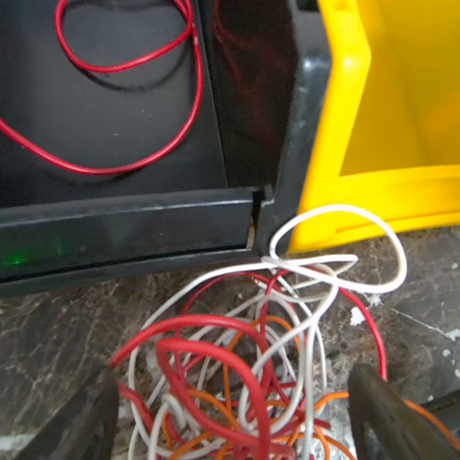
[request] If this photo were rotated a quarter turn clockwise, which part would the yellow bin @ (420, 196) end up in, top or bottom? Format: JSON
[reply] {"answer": "bottom"}
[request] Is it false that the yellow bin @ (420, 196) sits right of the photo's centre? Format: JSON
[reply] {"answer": "no"}
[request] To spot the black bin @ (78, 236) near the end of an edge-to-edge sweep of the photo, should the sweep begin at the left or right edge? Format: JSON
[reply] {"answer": "right"}
